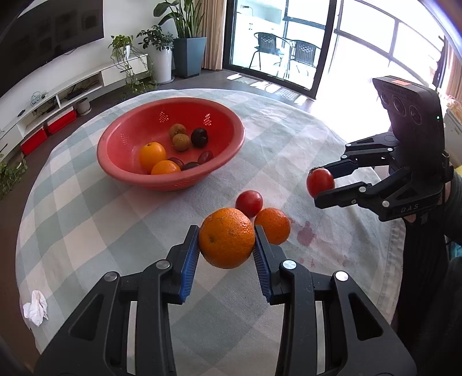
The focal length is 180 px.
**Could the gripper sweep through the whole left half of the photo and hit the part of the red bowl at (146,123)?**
yes

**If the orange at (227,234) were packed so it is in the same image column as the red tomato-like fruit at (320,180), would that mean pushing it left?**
no

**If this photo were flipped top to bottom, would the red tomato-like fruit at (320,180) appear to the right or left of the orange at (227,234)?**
right

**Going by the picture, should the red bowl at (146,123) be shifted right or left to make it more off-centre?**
left

